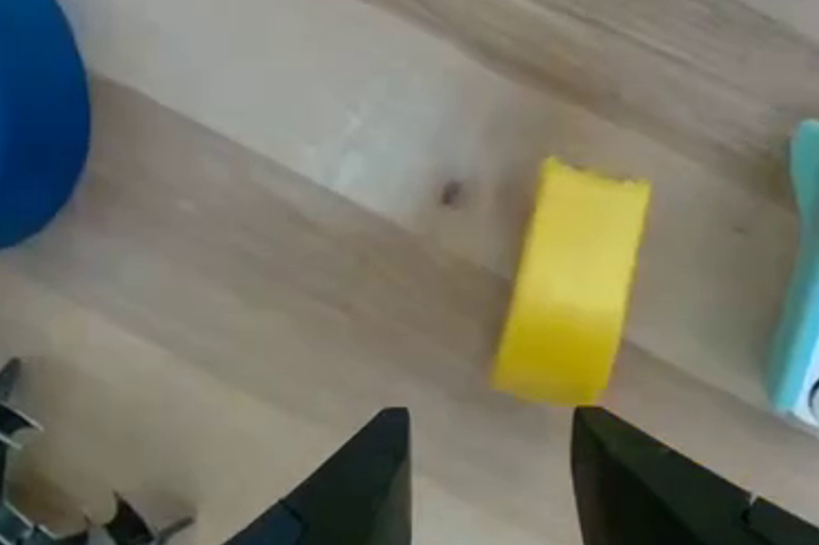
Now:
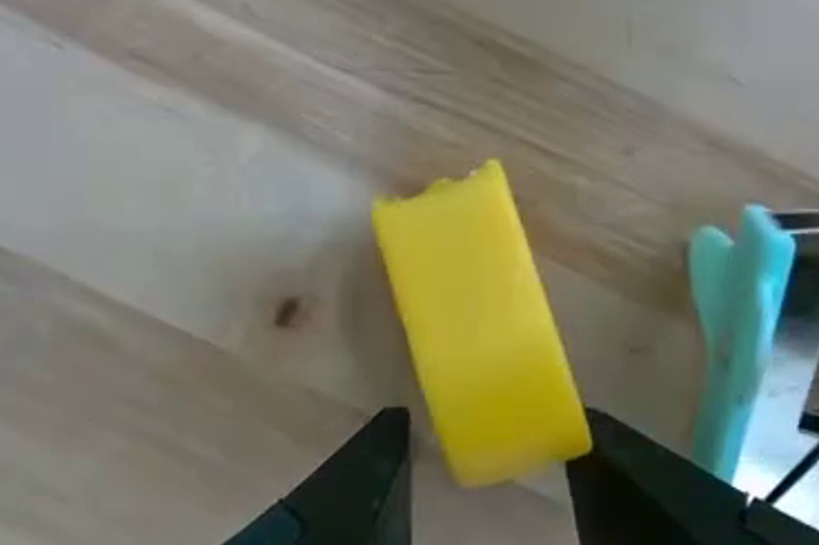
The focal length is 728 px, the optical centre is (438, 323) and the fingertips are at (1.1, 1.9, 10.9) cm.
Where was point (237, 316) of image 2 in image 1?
[411, 196]
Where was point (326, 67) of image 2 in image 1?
out of view
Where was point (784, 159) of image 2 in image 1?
out of view
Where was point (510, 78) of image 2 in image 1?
out of view
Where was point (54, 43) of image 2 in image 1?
out of view
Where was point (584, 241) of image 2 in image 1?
[700, 134]
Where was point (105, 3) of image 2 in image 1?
out of view
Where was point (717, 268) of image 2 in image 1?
[815, 155]
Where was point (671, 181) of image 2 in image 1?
[779, 83]
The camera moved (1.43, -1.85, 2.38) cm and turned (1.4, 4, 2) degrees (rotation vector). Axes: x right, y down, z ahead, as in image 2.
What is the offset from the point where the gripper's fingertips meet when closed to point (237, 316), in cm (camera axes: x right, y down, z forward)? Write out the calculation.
Same point in image 1: (411, 196)
Lens distortion: small
Corrected for the turn = (411, 196) rotated by (-1.4, -4, -2) degrees = (356, 216)
Shift in x = 356 − 237 = 119 px
Pixels from centre = 356 − 438 = -82 px
Depth = (focal length × move right − pixels from centre × move ahead) / shift = (728 × 1.43 − (-82) × 2.38) / 119 = (1041.04 − (-195.16)) / 119 = 1236.2 / 119 = 10.4 cm
Right of the camera = (x − centre x) × depth / focal length = (237 − 438) × 10.4 / 728 = -2.9 cm
Down from the camera = (y − centre y) × depth / focal length = (316 − 323) × 10.4 / 728 = -0.1 cm
Offset = (right, down, depth) − fingertips = (-2.9, -0.1, 10.4) − (1.1, 1.9, 10.9) = (-4.0, -2.0, -0.5) cm
Between the fingers? no
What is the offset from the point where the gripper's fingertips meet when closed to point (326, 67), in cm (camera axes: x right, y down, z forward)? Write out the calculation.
Same point in image 1: out of view, so can't triangulate
Depth ≈ 9.8 cm
Right of the camera = (x − centre x) × depth / focal length = (326 − 438) × 9.8 / 728 = -1.5 cm
Down from the camera = (y − centre y) × depth / focal length = (67 − 323) × 9.8 / 728 = -3.4 cm
Offset = (right, down, depth) − fingertips = (-1.5, -3.4, 9.8) − (1.1, 1.9, 10.9) = (-2.6, -5.3, -1.1) cm
Between the fingers? no
